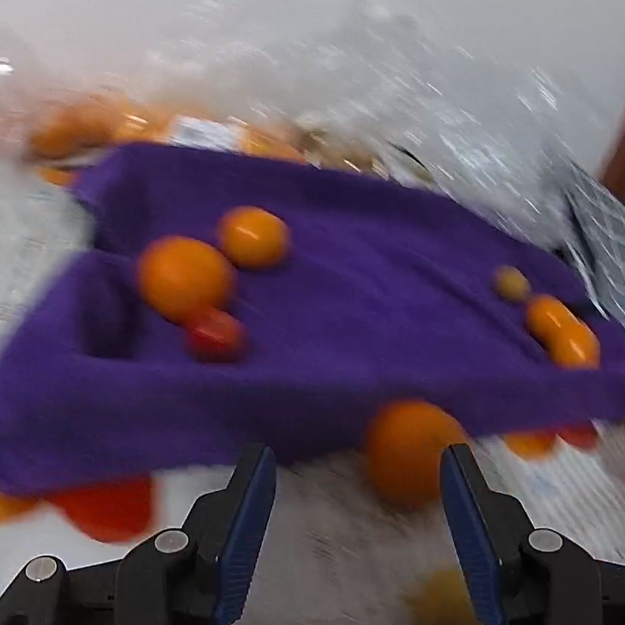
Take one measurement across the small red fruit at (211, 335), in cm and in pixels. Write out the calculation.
Real size ≈ 2.4 cm
Opposite edges: (186, 335), (245, 335)
Size in the image = 245 − 186 = 59 px
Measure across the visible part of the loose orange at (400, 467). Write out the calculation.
Real size ≈ 4.0 cm
Opposite edges: (384, 501), (432, 405)
Size in the image = √((432 − 384)² + (501 − 405)²) = 107 px
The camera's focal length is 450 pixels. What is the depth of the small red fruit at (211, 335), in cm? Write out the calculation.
Distance from the camera = focal length × real size / size in the image = 450 × 2.4 / 59 = 18.3 cm
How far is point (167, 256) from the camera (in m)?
0.179
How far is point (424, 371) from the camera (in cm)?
17.8
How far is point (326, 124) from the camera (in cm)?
38.5
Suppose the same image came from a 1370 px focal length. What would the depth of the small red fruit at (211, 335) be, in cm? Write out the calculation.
Distance from the camera = focal length × real size / size in the image = 1370 × 2.4 / 59 = 55.7 cm
